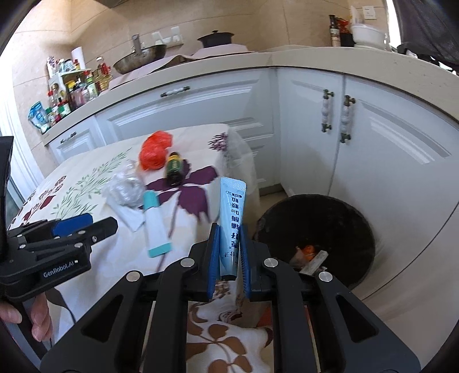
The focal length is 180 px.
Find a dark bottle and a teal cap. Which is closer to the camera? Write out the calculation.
Dark bottle: pixel (174, 165), depth ≈ 22.4 cm
Teal cap: pixel (150, 197), depth ≈ 19.4 cm
Depths: 19.4 < 22.4
Closer: teal cap
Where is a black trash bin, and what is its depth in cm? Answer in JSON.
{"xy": [322, 222], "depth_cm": 42.2}
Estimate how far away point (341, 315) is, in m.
0.040
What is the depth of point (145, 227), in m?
0.172
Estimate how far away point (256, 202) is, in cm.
55.7
